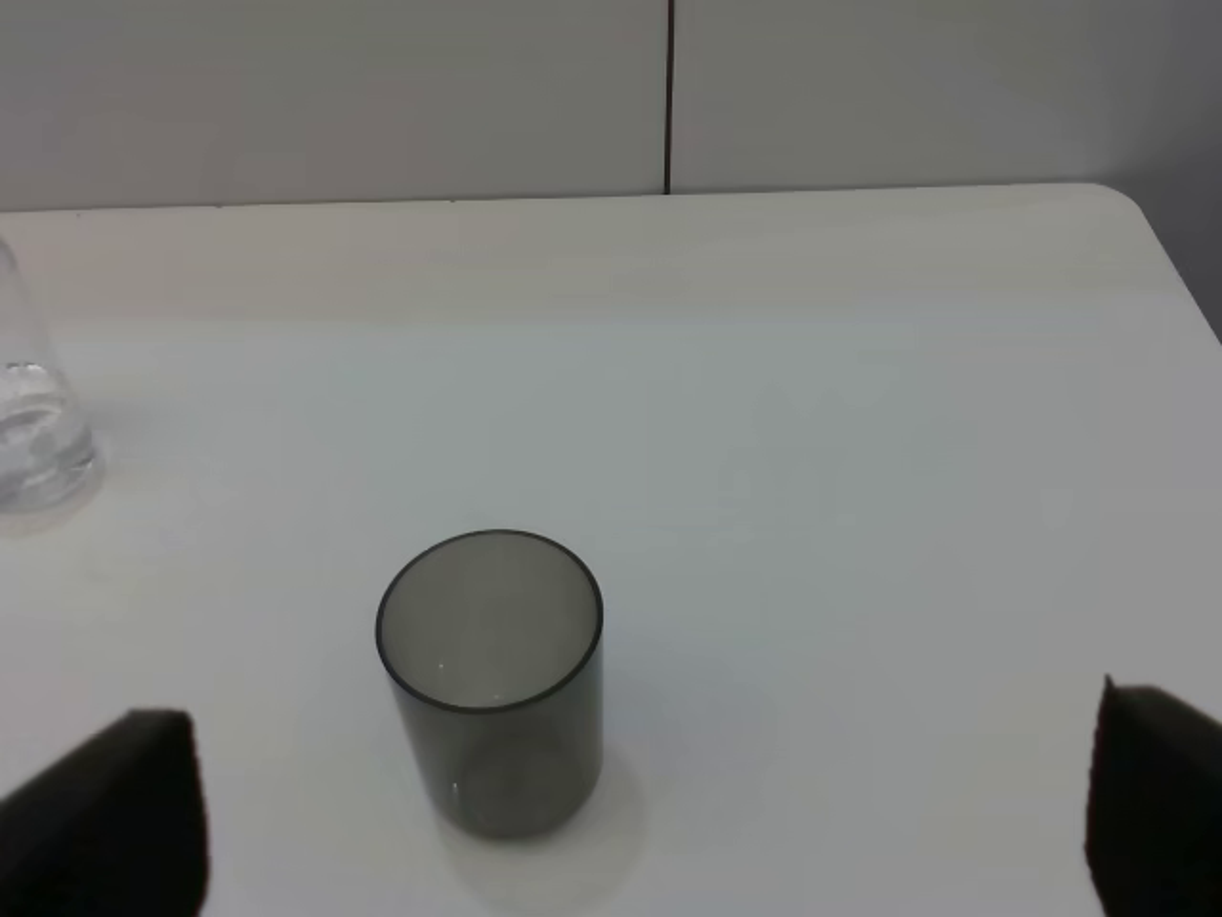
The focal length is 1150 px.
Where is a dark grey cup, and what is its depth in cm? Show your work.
Pixel: (489, 621)
Edge pixels: (489, 532), (489, 835)
Size in the image = 835 - 532 = 303 px
Real size ≈ 10.5 cm
Distance from the camera = focal length · real size / size in the image = 1150 · 10.5 / 303 = 39.9 cm
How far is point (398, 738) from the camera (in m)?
0.432
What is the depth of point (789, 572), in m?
0.483
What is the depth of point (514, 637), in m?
0.388
